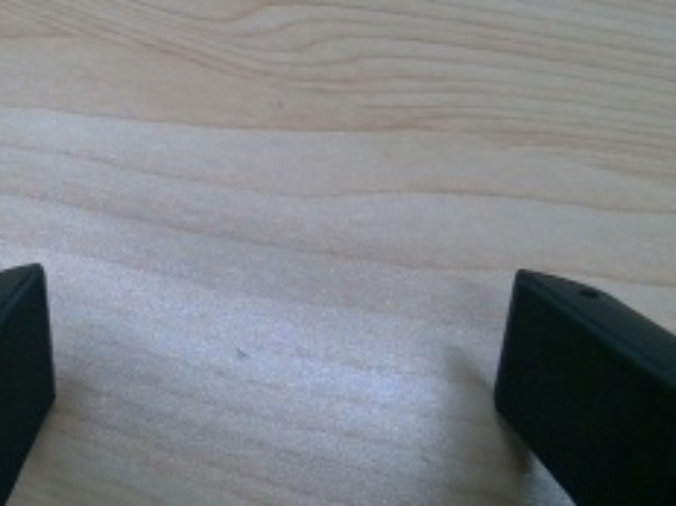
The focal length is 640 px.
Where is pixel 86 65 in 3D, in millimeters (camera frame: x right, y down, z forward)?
(-55, -41, 134)

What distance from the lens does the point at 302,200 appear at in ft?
0.408

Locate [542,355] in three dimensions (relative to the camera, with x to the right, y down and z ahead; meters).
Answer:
(0.026, 0.013, 0.087)

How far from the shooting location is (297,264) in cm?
11.7

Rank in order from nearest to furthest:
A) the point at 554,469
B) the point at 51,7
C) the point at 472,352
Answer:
the point at 554,469
the point at 472,352
the point at 51,7

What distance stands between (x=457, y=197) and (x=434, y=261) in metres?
0.016

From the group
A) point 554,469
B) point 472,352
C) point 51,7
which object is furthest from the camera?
point 51,7

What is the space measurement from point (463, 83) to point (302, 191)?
47 millimetres

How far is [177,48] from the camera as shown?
0.461 feet

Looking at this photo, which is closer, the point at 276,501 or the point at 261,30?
the point at 276,501

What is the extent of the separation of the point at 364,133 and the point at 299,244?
3.1 centimetres

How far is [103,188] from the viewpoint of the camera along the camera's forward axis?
0.388ft

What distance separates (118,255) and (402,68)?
0.076 metres

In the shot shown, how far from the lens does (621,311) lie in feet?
0.277

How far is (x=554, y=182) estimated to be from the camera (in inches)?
5.36

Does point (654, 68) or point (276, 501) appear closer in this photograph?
point (276, 501)

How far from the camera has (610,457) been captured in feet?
0.251

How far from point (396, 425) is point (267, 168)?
5.5 cm

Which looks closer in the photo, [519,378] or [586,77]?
[519,378]

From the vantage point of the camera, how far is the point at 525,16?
0.162 meters

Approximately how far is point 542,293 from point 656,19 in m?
0.111

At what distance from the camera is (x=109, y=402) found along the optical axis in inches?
3.84

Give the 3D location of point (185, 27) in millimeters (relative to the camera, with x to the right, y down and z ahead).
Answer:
(-35, -52, 144)
